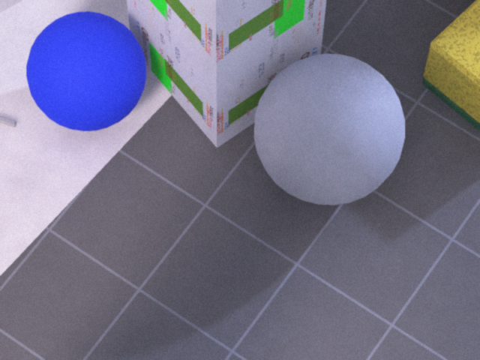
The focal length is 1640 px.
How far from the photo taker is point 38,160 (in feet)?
2.592

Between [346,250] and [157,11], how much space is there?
0.467 ft

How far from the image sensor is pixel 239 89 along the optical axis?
2.486 feet

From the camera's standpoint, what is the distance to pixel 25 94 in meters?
0.806

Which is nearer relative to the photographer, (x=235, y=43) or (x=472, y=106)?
(x=235, y=43)

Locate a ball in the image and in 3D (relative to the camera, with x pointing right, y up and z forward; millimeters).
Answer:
(86,71), at (-70, 50, 751)

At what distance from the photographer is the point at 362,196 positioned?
2.479ft

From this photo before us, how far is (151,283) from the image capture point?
2.504 feet

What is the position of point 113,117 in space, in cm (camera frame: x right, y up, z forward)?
(-5.9, 2.9, 76.8)

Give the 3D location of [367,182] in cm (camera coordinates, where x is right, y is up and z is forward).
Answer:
(5.8, -0.1, 74.1)

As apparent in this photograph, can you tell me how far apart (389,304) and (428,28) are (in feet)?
0.495

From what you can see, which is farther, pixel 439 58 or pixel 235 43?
pixel 439 58

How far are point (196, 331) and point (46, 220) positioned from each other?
0.296ft

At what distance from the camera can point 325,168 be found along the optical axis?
2.395ft

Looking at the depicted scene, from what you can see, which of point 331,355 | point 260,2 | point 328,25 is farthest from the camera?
point 328,25

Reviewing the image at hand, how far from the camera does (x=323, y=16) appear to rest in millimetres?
757

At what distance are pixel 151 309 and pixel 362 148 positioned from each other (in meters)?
0.124

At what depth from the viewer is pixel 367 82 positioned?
28.98 inches
